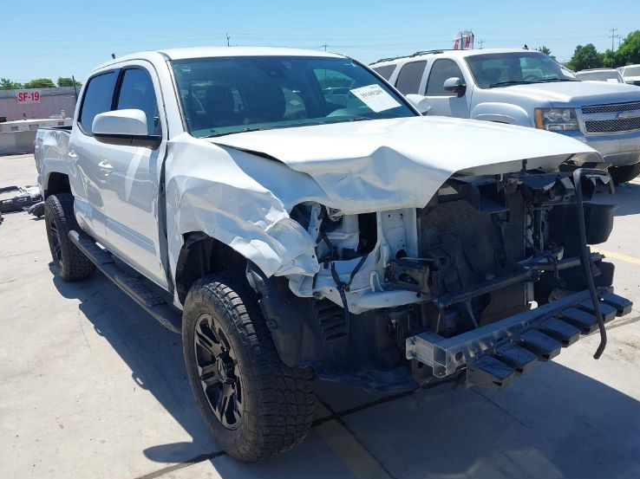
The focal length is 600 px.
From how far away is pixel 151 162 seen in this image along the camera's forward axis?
3433mm

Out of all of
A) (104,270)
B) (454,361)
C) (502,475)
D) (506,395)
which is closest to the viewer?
(454,361)

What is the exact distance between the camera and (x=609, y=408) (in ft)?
11.1

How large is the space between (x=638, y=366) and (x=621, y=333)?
44 centimetres

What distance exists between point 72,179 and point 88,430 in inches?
101

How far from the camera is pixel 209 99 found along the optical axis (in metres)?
3.48

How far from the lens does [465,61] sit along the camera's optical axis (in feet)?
28.4

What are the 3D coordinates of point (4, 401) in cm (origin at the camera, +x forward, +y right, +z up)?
(375, -197, -101)

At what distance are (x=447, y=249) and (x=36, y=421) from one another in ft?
8.43

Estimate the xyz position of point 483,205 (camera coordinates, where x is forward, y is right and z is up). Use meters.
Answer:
(2.63, 0.70, 0.15)

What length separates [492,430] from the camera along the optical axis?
3.21 meters

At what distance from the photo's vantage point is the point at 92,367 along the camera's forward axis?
13.6ft

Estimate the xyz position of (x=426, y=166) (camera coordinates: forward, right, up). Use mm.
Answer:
(2343, 409, 281)

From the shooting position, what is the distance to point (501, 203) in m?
2.74

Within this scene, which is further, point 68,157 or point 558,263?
point 68,157

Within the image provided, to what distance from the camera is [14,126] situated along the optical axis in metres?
23.9

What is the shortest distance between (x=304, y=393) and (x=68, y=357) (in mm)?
2385

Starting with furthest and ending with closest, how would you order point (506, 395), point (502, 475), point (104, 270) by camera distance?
point (104, 270) → point (506, 395) → point (502, 475)

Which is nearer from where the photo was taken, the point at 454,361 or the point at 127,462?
the point at 454,361

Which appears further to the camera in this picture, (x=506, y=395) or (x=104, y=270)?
(x=104, y=270)

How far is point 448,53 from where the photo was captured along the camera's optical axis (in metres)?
8.98

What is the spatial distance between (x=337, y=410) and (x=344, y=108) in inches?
72.2

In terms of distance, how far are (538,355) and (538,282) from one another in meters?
0.75
